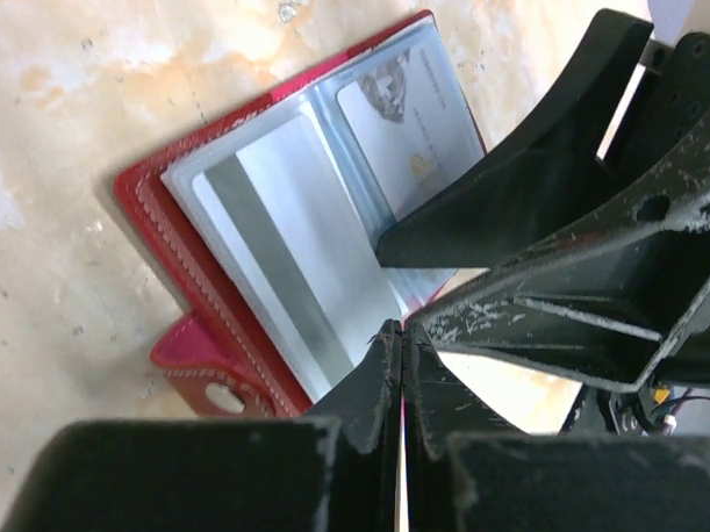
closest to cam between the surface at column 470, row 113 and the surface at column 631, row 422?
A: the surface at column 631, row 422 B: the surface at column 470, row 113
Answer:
B
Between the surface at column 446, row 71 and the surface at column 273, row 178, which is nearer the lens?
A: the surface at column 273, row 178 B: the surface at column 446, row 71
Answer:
A
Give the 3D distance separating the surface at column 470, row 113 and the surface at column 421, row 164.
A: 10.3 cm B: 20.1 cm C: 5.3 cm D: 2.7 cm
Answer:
C
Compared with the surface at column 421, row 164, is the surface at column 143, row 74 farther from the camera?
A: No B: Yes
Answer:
A
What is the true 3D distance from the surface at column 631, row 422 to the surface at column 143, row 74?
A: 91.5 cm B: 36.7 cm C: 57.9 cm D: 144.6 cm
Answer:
B
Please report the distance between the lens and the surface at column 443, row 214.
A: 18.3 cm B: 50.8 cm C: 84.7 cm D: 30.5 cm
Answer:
A
